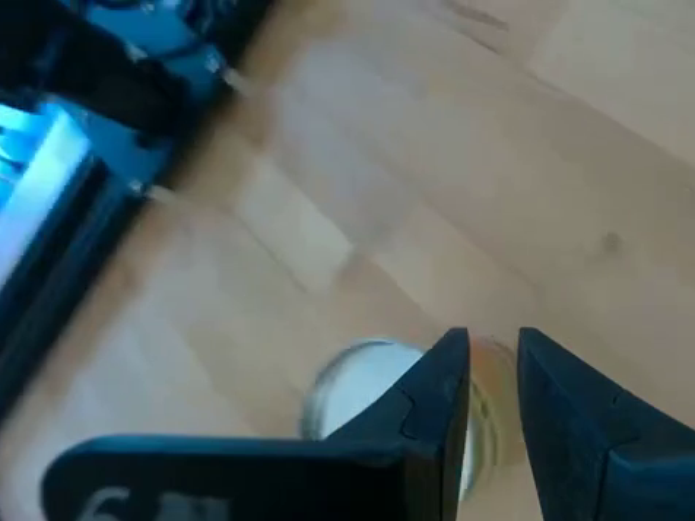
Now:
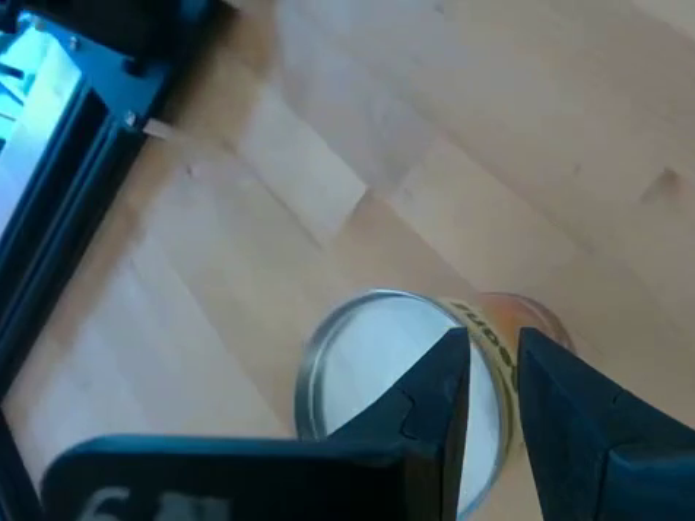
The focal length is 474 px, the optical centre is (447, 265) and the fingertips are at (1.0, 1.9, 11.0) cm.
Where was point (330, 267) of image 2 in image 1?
[320, 318]
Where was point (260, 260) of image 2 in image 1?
[254, 312]
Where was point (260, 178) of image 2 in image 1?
[256, 238]
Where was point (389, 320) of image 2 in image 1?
[379, 363]
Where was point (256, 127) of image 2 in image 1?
[252, 192]
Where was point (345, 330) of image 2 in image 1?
[342, 375]
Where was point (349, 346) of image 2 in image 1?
[345, 386]
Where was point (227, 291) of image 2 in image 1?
[221, 341]
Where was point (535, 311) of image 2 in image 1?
[504, 356]
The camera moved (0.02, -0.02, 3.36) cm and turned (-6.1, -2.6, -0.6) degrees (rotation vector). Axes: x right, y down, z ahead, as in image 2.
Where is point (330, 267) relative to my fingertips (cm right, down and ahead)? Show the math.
Match in image 1: (320, 318)
Lens distortion: small
With the camera's turn undone = (320, 318) rotated by (6.1, 2.6, 0.6) degrees = (343, 266)
Parallax in x = 343 - 330 = 13 px
Pixels from centre = 343 - 447 = -104 px
Depth = (focal length * move right - pixels from centre * move ahead) / parallax = (474 * 0.02 - (-104) * 3.36) / 13 = (9.48 - (-349.44)) / 13 = 358.92 / 13 = 27.6 cm
Right of the camera = (x - centre x) * depth / focal length = (330 - 447) * 27.6 / 474 = -6.8 cm
Down from the camera = (y - centre y) * depth / focal length = (267 - 265) * 27.6 / 474 = 0.1 cm
From the fingertips = (right, down, depth) - fingertips = (-6.8, 0.1, 27.6) - (1.0, 1.9, 11.0) = (-7.8, -1.8, 16.6) cm
Is that point where the fingertips would close? no
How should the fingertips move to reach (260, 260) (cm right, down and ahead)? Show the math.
Match in image 1: (254, 312)
Lens distortion: small
With the camera's turn undone = (254, 312) rotated by (6.1, 2.6, 0.6) degrees = (279, 259)
Parallax in x = 279 - 260 = 19 px
Pixels from centre = 279 - 447 = -168 px
Depth = (focal length * move right - pixels from centre * move ahead) / parallax = (474 * 0.02 - (-168) * 3.36) / 19 = (9.48 - (-564.48)) / 19 = 573.96 / 19 = 30.2 cm
Right of the camera = (x - centre x) * depth / focal length = (260 - 447) * 30.2 / 474 = -11.9 cm
Down from the camera = (y - centre y) * depth / focal length = (260 - 265) * 30.2 / 474 = -0.3 cm
From the fingertips = (right, down, depth) - fingertips = (-11.9, -0.3, 30.2) - (1.0, 1.9, 11.0) = (-12.9, -2.2, 19.2) cm
Is that point where the fingertips would close? no
